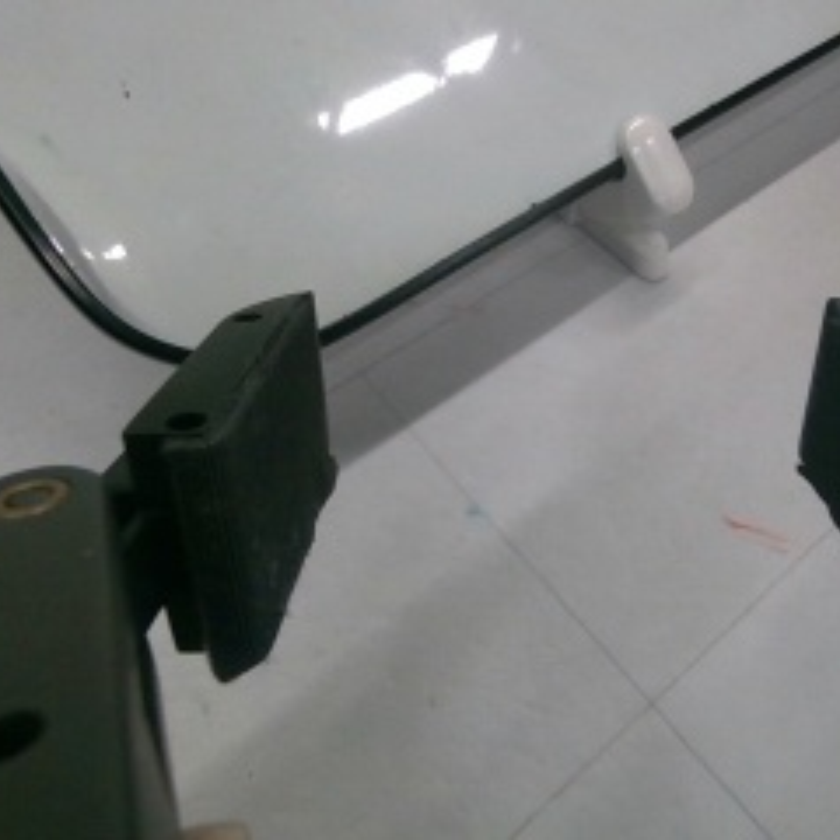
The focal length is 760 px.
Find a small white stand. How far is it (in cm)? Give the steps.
Location: (628, 208)
Opposite edges: (614, 252), (678, 143)
Size in the image = sqrt((678 - 614)^2 + (252 - 143)^2) = 126 px
Actual size: about 3.1 cm
Depth = focal length * actual size / size in the image = 760 * 3.1 / 126 = 18.7 cm
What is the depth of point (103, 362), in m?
0.17
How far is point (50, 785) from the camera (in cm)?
4.7
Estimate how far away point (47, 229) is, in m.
0.12
